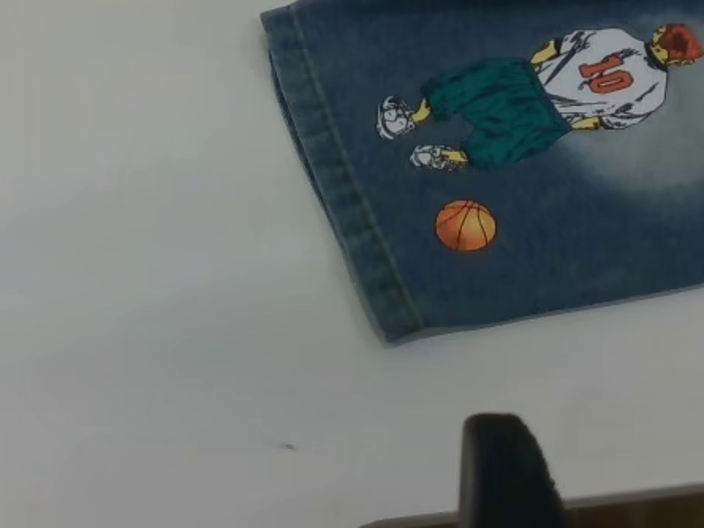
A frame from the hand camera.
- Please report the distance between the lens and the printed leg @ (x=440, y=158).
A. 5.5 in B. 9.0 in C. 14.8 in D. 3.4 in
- C
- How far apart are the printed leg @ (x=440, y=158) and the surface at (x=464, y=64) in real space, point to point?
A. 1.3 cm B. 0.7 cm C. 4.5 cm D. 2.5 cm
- C
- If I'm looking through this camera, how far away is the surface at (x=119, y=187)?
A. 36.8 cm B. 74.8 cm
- A
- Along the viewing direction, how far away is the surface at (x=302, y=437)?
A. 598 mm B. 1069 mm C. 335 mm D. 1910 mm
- C
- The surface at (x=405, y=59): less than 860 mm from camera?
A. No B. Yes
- B
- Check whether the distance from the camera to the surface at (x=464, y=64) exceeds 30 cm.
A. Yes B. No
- A
